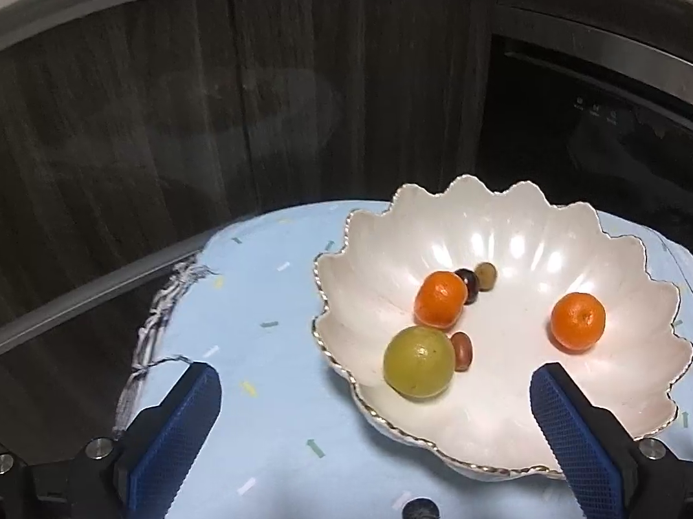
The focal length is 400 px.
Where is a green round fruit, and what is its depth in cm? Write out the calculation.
Pixel: (420, 357)
Endpoints: (415, 398), (422, 326)
Span in pixels = sqrt((422 - 415)^2 + (398 - 326)^2) = 72 px
Real span ≈ 4.7 cm
Depth = focal length * real span / span in pixels = 400 * 4.7 / 72 = 26.1 cm
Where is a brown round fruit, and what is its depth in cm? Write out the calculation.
Pixel: (461, 351)
Endpoints: (459, 331), (466, 370)
Span in pixels = sqrt((466 - 459)^2 + (370 - 331)^2) = 40 px
Real span ≈ 2.9 cm
Depth = focal length * real span / span in pixels = 400 * 2.9 / 40 = 29.0 cm
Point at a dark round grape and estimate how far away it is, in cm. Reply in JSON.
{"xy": [464, 275], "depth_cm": 32.4}
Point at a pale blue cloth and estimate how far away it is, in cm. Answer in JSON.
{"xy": [291, 490], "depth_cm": 21.3}
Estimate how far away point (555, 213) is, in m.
0.35
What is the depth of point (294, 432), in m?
0.25
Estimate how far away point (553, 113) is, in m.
0.53
